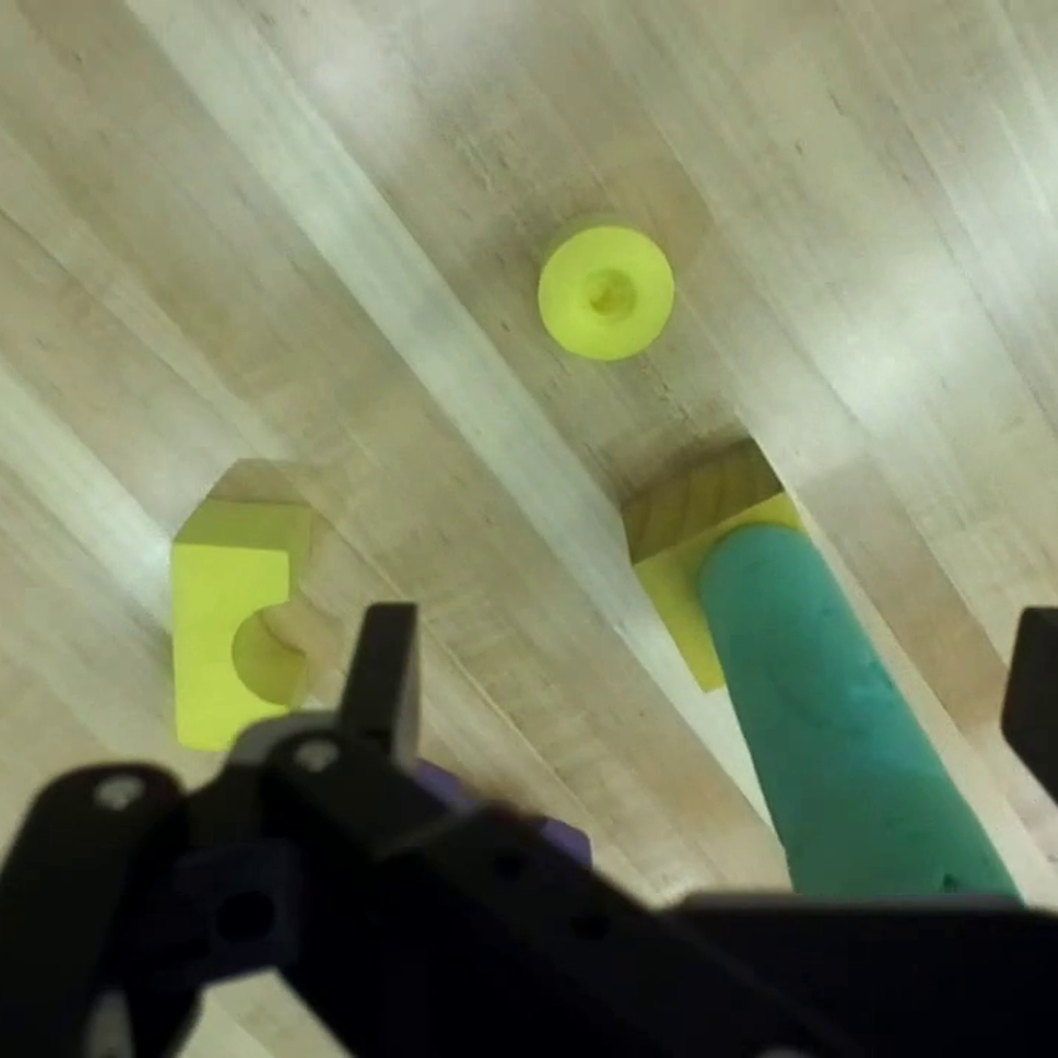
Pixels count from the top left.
Hauling the green cylinder at pixel (875, 820) over to the thick yellow disc, which side of the green cylinder at pixel (875, 820) is the leading side, right or left? left
From the camera's view, a person staring at the green cylinder at pixel (875, 820) hears 'look at the thick yellow disc'. Which way do they turn, left or right? left
If paint floods the photo upward from the bottom, does the green cylinder at pixel (875, 820) stay clear of it longer than the yellow block at pixel (725, 497)? no
If the image were displayed upside down on a monitor, which of the green cylinder at pixel (875, 820) or the thick yellow disc would a viewer see further down the screen? the thick yellow disc
